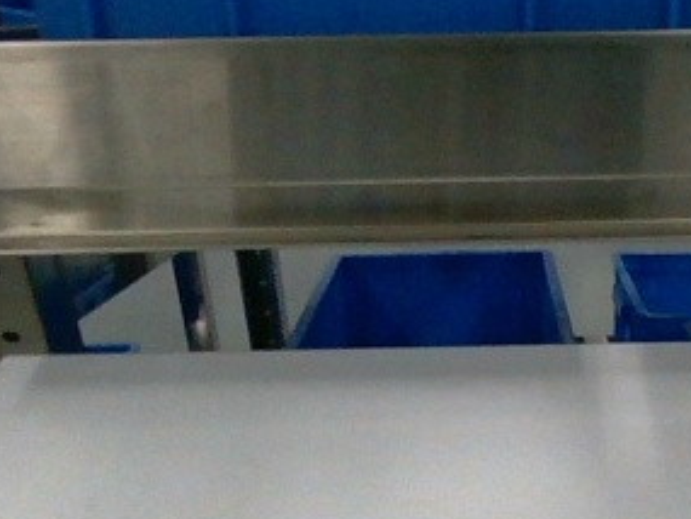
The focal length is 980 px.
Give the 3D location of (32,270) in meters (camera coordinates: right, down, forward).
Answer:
(-0.200, 0.010, 0.687)

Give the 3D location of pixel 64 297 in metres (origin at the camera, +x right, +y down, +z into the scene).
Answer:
(-0.192, 0.029, 0.729)

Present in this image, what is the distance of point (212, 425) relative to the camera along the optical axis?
0.52 meters

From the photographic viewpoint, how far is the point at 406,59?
1.507 ft

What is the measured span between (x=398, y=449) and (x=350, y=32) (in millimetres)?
199

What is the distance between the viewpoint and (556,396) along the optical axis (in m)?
0.51

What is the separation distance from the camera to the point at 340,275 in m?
1.44

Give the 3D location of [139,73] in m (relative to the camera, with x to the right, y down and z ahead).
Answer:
(-0.090, -0.082, 0.478)

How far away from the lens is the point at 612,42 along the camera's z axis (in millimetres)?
445

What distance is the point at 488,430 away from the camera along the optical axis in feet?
1.59

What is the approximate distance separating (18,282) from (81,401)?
0.530ft

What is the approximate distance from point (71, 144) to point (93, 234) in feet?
0.18

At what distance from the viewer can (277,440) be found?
0.50m

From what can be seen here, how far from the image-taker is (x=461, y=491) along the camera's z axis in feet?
1.45

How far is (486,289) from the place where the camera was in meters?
1.47

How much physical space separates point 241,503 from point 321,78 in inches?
7.75
